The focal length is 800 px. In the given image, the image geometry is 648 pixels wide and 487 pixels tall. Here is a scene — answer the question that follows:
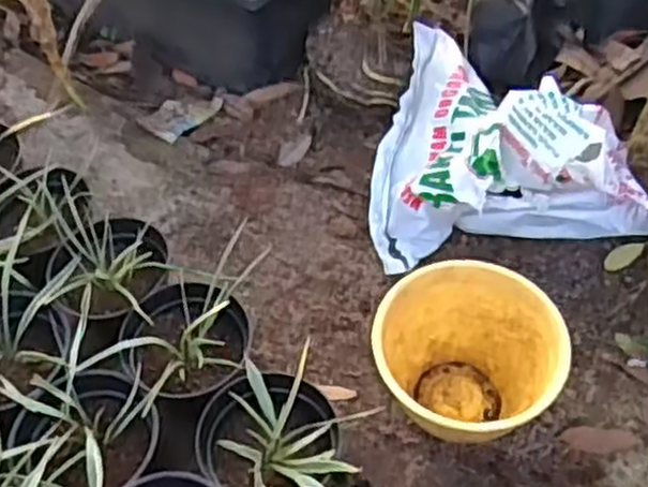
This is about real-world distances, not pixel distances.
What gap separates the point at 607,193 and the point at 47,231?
60.8 cm

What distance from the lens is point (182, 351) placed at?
2.607 feet

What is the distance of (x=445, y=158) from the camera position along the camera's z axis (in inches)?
35.96

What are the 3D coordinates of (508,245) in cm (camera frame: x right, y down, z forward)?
(22.1, 0.2, 96.9)

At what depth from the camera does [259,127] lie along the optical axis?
1.123 m

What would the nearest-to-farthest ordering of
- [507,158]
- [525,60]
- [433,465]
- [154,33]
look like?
[433,465] < [507,158] < [525,60] < [154,33]

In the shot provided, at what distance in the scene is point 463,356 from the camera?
0.864 meters

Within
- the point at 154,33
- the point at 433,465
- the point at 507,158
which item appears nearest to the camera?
the point at 433,465

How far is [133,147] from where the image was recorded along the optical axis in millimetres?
1107

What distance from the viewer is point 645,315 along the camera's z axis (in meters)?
0.891

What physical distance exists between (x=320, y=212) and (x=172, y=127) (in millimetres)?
270

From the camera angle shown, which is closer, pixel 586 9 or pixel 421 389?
pixel 421 389

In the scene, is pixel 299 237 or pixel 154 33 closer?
pixel 299 237

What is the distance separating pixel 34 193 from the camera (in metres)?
0.896

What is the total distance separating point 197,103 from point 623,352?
666mm

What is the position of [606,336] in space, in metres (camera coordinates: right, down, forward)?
(0.308, 0.101, 0.886)

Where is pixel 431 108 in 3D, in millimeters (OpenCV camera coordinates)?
(132, -166, 993)

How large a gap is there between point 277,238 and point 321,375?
0.199 meters

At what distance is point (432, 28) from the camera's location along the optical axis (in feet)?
3.391

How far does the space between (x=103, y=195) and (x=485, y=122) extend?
49.3cm

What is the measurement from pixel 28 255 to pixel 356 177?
16.80 inches

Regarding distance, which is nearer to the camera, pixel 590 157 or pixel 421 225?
pixel 590 157

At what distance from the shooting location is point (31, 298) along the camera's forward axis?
842 millimetres
